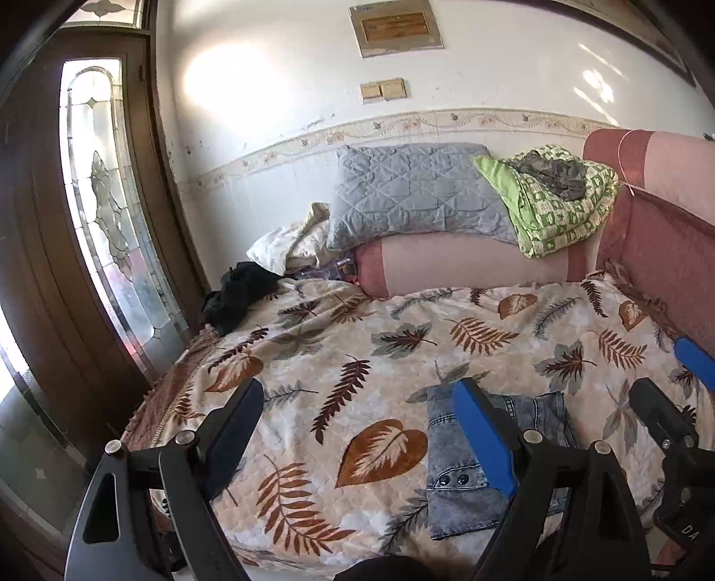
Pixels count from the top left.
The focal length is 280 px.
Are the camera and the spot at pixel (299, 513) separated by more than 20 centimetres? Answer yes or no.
Yes.
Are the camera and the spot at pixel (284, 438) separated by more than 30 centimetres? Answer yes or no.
Yes.
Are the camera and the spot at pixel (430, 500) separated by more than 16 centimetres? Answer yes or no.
Yes.
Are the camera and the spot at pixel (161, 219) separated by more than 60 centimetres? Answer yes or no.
Yes.
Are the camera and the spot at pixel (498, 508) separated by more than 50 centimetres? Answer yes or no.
No.
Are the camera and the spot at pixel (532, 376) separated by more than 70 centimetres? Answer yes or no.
No.
